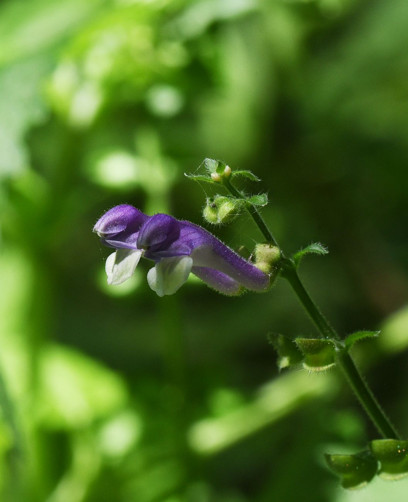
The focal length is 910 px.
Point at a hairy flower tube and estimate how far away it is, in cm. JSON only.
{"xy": [173, 252], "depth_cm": 9.8}
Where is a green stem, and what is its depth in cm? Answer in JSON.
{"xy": [324, 329], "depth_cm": 9.9}
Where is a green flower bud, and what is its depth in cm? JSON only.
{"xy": [353, 468], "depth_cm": 10.2}
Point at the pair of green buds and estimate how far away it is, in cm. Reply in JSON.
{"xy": [229, 207], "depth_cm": 9.6}
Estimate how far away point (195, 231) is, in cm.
10.3
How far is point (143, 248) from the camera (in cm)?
9.8
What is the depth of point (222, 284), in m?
0.106
